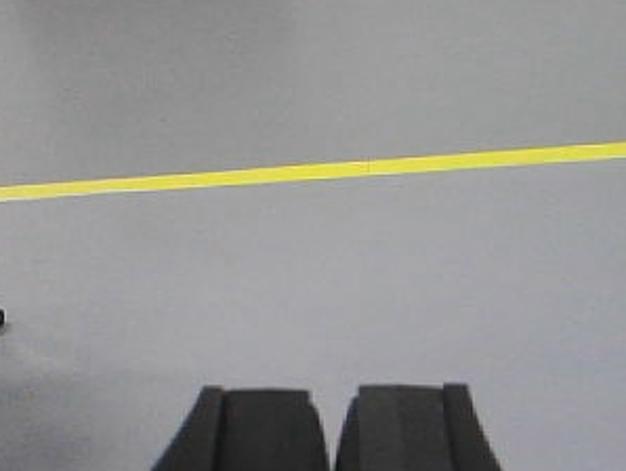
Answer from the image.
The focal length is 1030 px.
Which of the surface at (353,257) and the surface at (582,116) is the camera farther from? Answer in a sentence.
In this photo, of the surface at (353,257) and the surface at (582,116), the more distant one is the surface at (582,116).
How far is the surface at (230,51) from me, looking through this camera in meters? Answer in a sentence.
In camera coordinates, the surface at (230,51) has a depth of 2.46 m.
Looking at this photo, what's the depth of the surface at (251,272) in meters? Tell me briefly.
The surface at (251,272) is at a depth of 1.69 m.
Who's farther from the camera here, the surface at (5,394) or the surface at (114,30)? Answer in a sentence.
Checking the surface at (5,394) against the surface at (114,30), the farther from the camera turns out to be the surface at (114,30).
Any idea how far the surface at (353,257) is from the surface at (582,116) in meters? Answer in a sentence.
The surface at (353,257) and the surface at (582,116) sit about 0.59 m from each other.
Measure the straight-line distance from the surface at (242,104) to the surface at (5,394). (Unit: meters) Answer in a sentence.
Measured in 3D, the distance from the surface at (242,104) to the surface at (5,394) is 0.91 m.
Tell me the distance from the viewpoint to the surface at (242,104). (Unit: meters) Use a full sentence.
The camera's distance to the surface at (242,104) comes out to 2.22 m.
